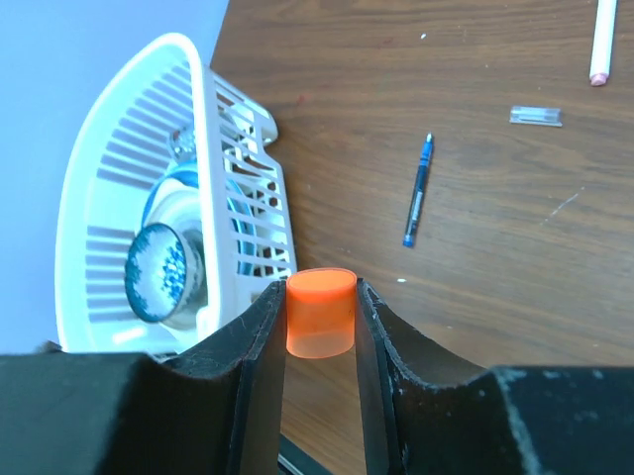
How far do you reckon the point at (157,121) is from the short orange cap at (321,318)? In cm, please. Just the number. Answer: 53.9
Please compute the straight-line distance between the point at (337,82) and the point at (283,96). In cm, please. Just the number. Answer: 9.1
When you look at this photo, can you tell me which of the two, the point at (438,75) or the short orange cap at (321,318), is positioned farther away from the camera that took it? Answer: point at (438,75)
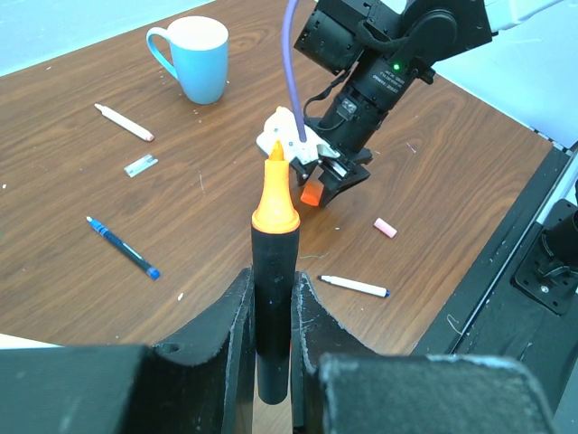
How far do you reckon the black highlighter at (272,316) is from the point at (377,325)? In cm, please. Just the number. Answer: 31.4
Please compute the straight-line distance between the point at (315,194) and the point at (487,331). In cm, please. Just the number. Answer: 26.7
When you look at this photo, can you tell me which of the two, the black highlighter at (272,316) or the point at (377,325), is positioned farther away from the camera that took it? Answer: point at (377,325)
